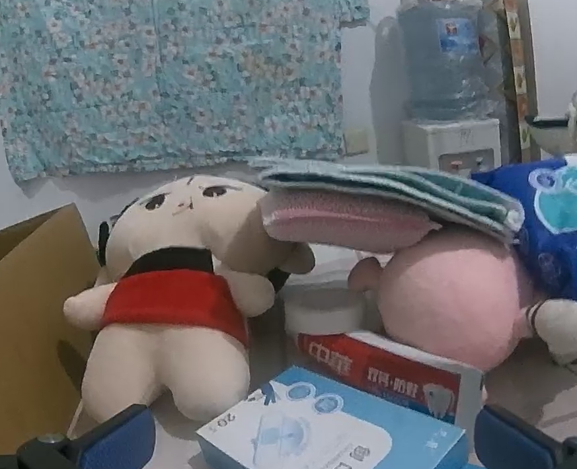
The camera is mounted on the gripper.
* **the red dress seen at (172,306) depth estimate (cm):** 29
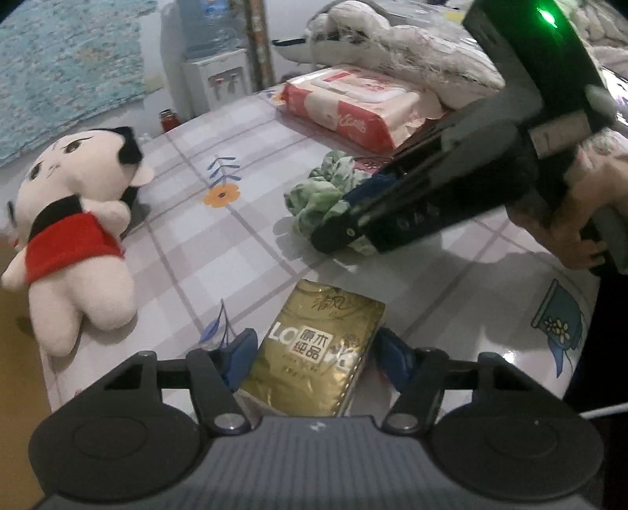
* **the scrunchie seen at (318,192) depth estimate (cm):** 17
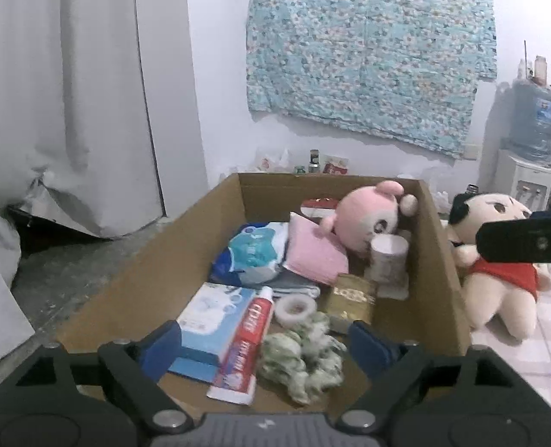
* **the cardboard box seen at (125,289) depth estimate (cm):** 27
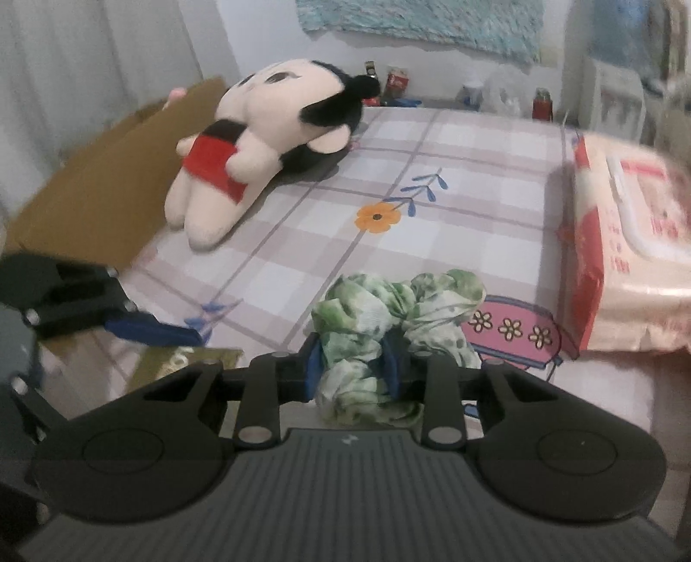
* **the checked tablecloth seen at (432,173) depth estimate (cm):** 28
